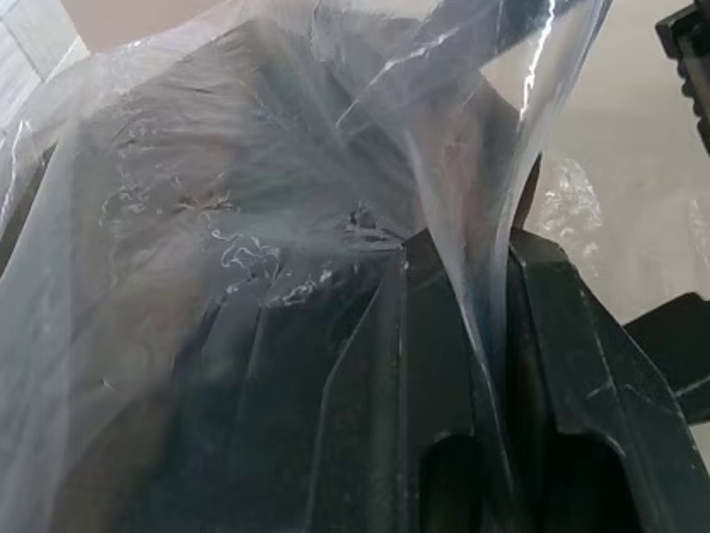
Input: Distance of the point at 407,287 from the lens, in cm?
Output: 7cm.
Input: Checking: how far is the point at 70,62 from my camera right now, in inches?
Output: 11in.
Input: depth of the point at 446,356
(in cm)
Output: 7cm.
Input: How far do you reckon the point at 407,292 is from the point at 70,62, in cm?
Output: 27cm.
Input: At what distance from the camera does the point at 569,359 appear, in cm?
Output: 6cm.
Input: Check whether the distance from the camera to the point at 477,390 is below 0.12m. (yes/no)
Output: Yes.
